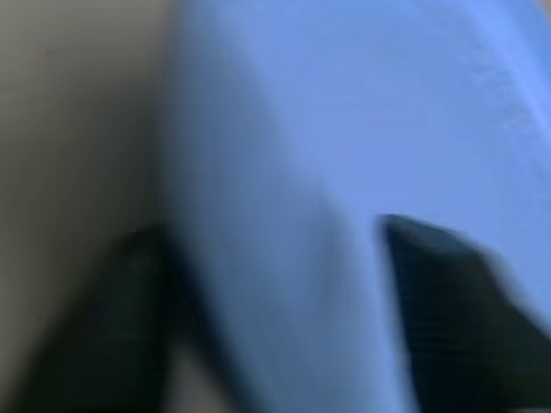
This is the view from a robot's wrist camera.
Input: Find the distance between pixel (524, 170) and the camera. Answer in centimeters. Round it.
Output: 20 cm
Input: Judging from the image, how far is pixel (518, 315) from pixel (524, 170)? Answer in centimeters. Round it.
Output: 14 cm
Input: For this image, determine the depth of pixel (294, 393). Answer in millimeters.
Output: 91 mm
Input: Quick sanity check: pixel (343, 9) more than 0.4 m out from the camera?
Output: no
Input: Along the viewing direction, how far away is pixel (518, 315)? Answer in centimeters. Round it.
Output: 8 cm
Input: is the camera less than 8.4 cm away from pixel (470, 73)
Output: no
